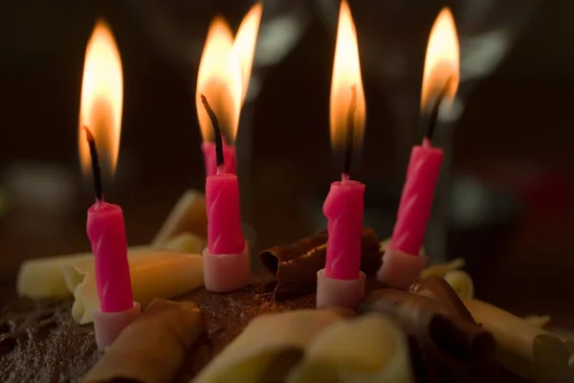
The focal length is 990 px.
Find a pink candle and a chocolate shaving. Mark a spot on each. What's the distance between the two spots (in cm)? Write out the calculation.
Pink candle: at (224, 225), depth ~ 16.7 cm
Chocolate shaving: at (310, 261), depth ~ 16.7 cm
Offset in the image plane ~ 1.6 cm
Depth offset = 16.7 - 16.7 = 0.0 cm
Total distance = sqrt(offset in the image plane**2 + depth offset**2) = sqrt(1.6**2 + 0.0**2) = 1.6 cm
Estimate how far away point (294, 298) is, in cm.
16.8
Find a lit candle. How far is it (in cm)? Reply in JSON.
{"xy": [101, 211], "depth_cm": 14.8}
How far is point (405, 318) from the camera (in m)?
0.148
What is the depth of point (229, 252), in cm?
17.0
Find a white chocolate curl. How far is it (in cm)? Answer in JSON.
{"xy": [143, 280], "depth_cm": 17.2}
